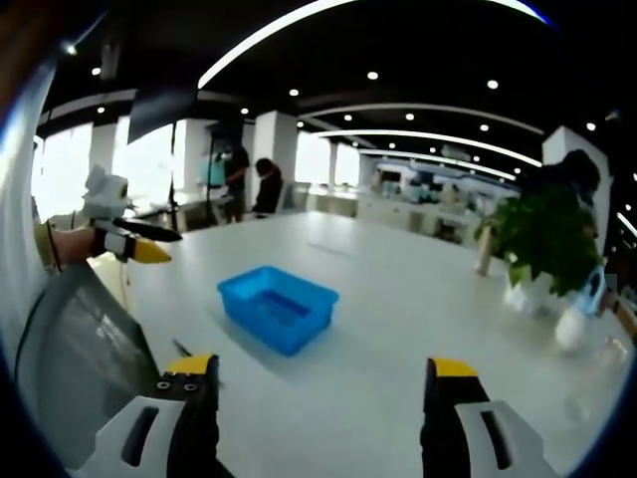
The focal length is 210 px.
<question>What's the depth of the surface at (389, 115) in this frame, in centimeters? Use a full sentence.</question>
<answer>The camera sees the surface at (389, 115) at a depth of 343.1 centimeters.</answer>
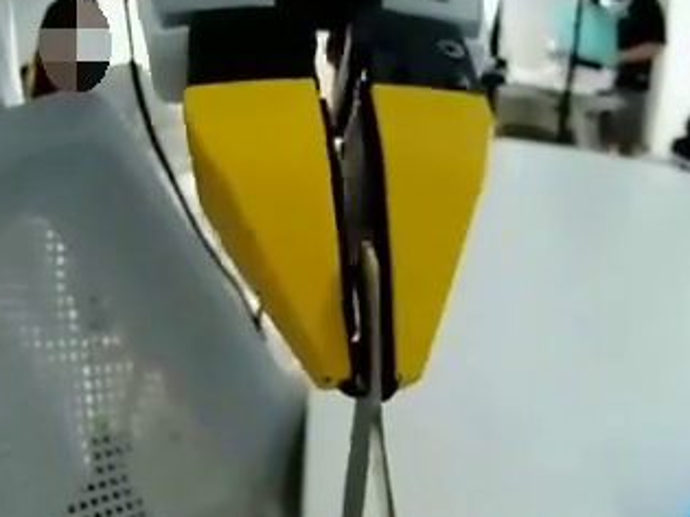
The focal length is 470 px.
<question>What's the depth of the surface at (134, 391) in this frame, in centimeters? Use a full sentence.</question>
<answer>The camera sees the surface at (134, 391) at a depth of 13.8 centimeters.</answer>
